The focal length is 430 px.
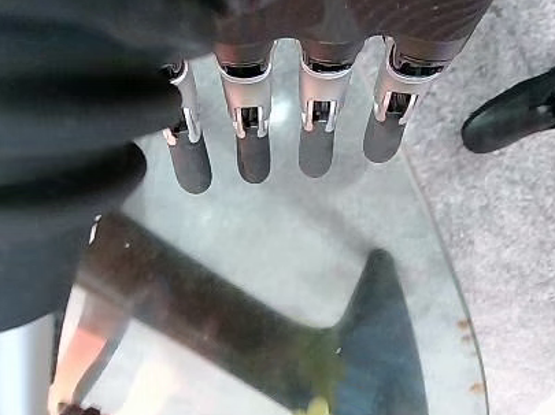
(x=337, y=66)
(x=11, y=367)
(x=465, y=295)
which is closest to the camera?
(x=11, y=367)

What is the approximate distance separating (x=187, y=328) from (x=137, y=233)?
107 millimetres

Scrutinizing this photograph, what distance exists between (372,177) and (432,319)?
0.131 meters

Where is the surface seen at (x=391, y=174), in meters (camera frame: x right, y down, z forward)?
(0.065, -0.018, 0.256)

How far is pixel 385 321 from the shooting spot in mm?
331

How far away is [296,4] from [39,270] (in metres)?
0.056

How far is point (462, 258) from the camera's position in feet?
2.526

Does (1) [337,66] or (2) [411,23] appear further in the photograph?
(1) [337,66]

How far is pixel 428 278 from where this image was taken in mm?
296

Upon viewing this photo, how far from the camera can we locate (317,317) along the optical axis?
0.344 meters

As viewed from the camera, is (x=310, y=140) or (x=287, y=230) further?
(x=287, y=230)

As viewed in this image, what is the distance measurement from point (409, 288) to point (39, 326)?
0.891 ft

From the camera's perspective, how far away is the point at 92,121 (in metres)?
0.057

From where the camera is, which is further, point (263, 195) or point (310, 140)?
point (263, 195)

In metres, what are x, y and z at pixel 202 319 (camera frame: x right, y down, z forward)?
(-0.065, 0.097, 0.368)

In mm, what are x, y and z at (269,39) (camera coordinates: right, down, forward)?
(-1, -30, 85)

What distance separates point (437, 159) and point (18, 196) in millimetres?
686

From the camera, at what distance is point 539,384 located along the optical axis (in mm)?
926

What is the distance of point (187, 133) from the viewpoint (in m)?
0.150

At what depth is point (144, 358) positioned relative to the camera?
16.49 inches

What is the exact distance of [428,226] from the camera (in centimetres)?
27.5

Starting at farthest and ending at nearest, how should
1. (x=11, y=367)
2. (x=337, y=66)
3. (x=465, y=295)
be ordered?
(x=465, y=295), (x=337, y=66), (x=11, y=367)
